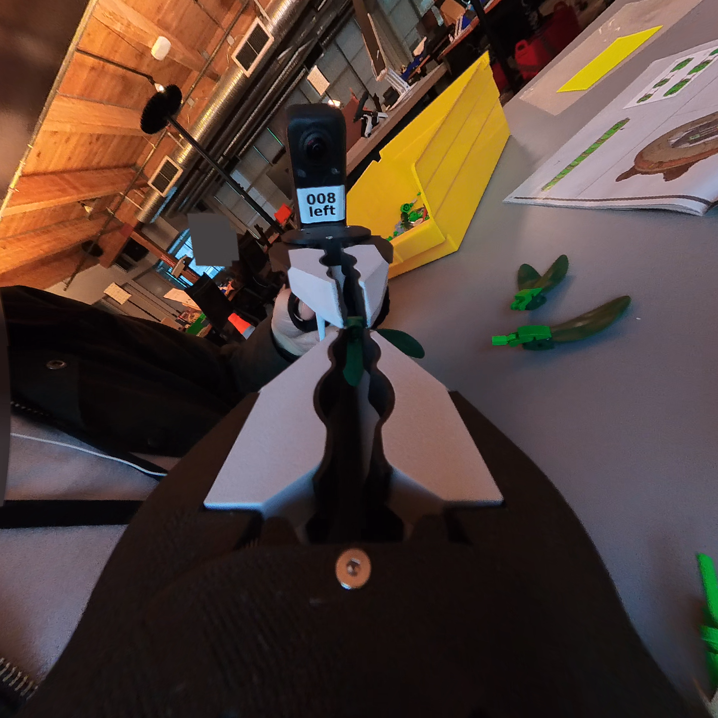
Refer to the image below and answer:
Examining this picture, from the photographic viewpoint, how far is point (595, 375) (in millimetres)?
154

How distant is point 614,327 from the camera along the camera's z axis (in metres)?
0.162

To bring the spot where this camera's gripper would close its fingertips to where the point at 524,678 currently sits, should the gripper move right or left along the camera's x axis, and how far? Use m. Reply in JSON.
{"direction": "right", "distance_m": 0.023}

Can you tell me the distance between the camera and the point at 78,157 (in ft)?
13.652

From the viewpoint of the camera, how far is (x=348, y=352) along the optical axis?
146 mm

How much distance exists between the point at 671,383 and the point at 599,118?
1.053ft

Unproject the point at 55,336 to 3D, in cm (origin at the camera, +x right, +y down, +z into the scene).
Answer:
(-28.2, -2.1, 27.9)

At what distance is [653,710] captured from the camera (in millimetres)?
39

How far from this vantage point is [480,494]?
2.59 inches

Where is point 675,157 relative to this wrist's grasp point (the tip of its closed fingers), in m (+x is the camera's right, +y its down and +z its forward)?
(0.211, -0.120, 0.046)

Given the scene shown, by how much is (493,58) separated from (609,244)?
459.2cm

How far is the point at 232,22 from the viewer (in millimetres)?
4486

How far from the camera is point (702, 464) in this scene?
110mm

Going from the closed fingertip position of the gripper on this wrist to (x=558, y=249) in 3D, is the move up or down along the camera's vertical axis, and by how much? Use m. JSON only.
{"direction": "up", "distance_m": 0.070}

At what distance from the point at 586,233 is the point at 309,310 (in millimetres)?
208

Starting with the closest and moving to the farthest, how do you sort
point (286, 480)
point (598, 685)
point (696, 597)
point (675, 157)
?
1. point (598, 685)
2. point (286, 480)
3. point (696, 597)
4. point (675, 157)

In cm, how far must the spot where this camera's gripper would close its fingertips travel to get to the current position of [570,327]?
12.5

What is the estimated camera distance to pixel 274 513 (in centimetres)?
6.4

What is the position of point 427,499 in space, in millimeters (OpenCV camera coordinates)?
(15, 30, 65)

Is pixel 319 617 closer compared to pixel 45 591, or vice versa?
pixel 319 617

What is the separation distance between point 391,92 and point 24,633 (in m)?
2.580

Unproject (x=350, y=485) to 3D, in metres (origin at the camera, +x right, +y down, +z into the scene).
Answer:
(-0.006, 0.089, 0.211)

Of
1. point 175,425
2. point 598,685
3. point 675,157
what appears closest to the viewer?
point 598,685

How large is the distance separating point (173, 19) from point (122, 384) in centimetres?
589.9

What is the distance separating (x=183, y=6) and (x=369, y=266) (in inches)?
237.20

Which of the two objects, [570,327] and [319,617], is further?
[570,327]

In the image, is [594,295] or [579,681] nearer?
[579,681]
